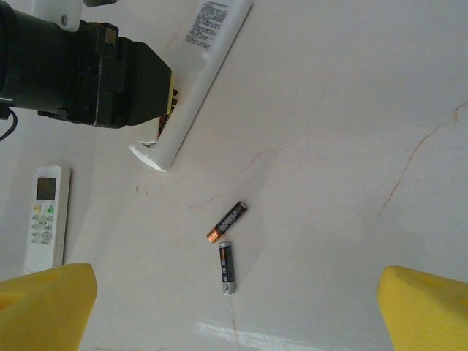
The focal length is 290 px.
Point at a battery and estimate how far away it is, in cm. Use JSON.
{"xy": [224, 246], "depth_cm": 24.3}
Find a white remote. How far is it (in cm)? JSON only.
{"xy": [49, 204], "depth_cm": 33.8}
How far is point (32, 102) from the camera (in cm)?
17.4
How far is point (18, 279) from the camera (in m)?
0.08
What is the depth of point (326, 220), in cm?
21.5
